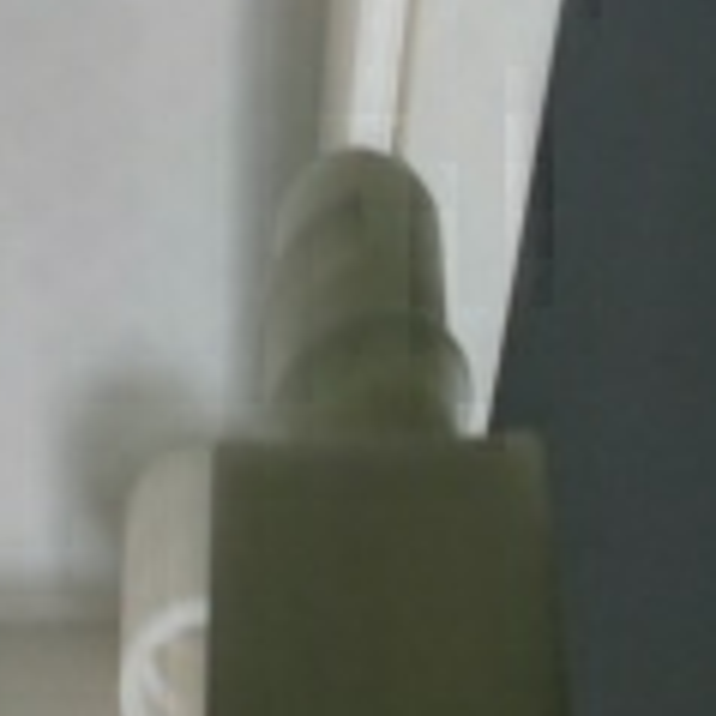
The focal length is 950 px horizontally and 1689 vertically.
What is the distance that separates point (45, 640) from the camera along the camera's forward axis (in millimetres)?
211

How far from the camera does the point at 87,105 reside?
0.166 meters

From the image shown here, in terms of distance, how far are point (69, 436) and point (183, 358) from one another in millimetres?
26

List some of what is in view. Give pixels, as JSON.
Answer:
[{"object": "held leg block", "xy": [364, 634]}]

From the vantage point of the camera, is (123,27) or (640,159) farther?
(640,159)

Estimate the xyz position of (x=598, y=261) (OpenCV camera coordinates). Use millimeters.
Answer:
(50, -11, 200)

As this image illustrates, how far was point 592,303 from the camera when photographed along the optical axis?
0.205 m

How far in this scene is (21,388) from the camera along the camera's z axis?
187 mm

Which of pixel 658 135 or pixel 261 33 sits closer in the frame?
pixel 261 33

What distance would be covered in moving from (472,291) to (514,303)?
4.5 centimetres

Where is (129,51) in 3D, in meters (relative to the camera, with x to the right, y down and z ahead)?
(-0.039, -0.030, 0.163)

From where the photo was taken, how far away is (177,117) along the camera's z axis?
6.68 inches

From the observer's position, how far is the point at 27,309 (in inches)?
7.11

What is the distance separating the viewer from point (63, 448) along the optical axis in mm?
195

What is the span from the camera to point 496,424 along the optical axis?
0.708 feet

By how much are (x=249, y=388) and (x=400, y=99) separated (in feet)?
0.206

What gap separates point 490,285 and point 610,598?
0.340ft

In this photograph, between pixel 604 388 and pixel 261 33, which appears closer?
pixel 261 33
